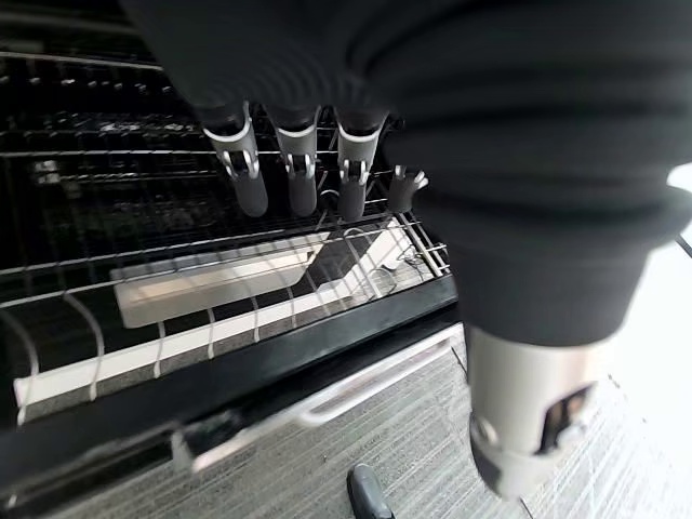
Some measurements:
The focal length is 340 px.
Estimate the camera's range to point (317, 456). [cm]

68.8 centimetres

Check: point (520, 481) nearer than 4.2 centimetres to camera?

no

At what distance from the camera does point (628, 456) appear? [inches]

42.2 inches

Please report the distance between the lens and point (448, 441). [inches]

32.7 inches

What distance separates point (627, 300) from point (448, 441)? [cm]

89.3 centimetres

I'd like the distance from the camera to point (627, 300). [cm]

5.6 centimetres

